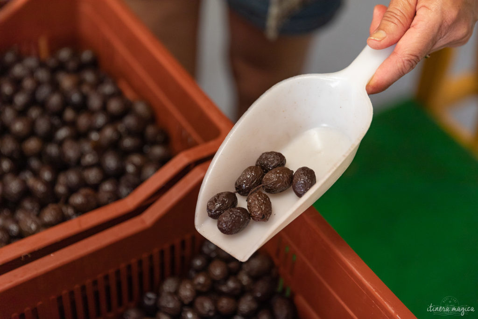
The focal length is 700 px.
the white plastic scoop at (296, 134) grasp width (cm)	8
the white plastic scoop at (296, 134) distance to camera (cm)	54
